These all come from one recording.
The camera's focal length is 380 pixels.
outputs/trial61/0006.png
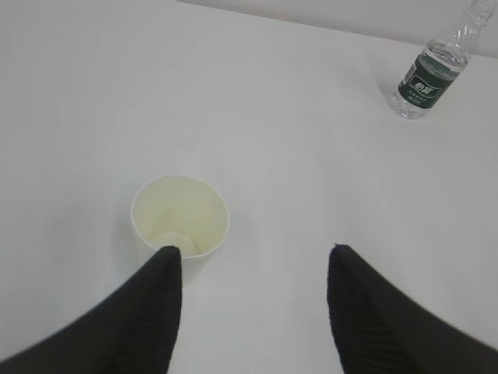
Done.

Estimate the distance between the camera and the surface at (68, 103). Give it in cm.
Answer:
The camera is 42.7 cm from the surface at (68, 103).
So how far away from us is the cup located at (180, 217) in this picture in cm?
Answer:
34.1 cm, roughly.
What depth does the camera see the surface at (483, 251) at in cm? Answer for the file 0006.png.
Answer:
45.9 cm or so.
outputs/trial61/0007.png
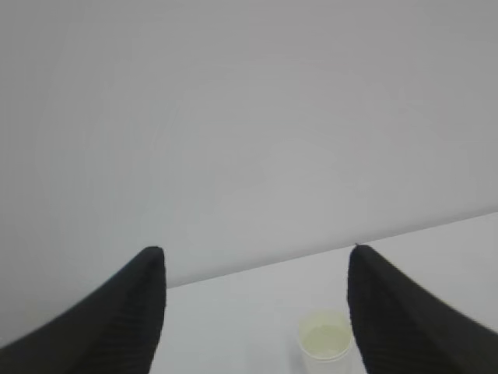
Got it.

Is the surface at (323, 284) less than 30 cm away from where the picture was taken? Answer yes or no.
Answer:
no
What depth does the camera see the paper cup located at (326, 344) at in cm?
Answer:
It's 52.9 cm away.
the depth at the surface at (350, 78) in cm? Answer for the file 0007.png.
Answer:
58.8 cm.
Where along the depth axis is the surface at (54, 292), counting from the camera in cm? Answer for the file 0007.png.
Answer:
About 67.5 cm from the camera.
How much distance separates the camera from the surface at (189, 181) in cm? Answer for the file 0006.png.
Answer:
Maybe 30.6 cm.
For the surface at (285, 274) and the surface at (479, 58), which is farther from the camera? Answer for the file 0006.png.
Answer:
The surface at (479, 58) lies farther out.
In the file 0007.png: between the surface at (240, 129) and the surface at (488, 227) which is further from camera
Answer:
Probably the surface at (488, 227).
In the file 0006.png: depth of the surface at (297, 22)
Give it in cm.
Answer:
About 69.1 cm from the camera.
